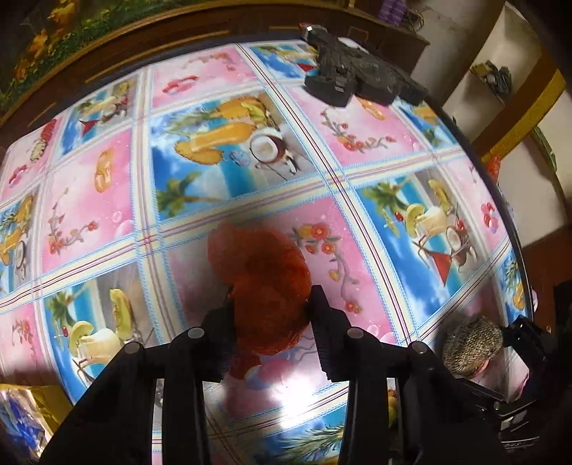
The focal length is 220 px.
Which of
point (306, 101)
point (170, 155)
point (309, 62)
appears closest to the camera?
point (170, 155)

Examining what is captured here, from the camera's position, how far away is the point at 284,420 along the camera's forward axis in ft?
0.346

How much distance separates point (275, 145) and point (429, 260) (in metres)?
0.164

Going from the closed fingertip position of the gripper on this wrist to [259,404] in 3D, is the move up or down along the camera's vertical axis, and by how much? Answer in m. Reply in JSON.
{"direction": "down", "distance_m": 0.072}

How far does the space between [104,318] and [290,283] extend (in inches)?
5.36

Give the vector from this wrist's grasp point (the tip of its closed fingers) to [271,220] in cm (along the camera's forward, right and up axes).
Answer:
(2.1, -0.2, 4.4)

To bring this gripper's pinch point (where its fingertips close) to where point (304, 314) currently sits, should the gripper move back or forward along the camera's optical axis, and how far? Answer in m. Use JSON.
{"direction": "back", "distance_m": 0.029}

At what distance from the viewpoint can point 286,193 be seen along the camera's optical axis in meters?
0.160

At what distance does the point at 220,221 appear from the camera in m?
0.148

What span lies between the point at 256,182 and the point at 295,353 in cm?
12.2

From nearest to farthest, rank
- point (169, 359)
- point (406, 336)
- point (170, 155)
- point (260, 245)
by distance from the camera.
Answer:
point (169, 359), point (260, 245), point (406, 336), point (170, 155)

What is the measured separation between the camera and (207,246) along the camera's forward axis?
14.0 cm

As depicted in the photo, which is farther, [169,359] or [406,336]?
[406,336]

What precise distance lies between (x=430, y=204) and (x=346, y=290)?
0.127 metres

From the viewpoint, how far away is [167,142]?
6.62 inches

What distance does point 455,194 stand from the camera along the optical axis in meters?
0.182

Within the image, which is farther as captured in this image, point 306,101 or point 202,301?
point 306,101

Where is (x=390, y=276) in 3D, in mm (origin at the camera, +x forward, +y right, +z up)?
(145, 86, -31)

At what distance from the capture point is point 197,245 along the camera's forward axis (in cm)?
14.0

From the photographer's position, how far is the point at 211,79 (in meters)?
0.207

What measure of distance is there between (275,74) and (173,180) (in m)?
0.184

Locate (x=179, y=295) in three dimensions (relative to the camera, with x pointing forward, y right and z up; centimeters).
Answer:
(12.8, -6.1, -3.9)

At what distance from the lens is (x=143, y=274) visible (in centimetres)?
12.9

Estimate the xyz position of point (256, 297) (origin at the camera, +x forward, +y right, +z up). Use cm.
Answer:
(9.5, -0.8, -2.8)

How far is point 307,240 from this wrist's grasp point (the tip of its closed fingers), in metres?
0.042

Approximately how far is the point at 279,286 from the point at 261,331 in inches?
0.89

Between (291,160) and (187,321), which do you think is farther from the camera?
(291,160)
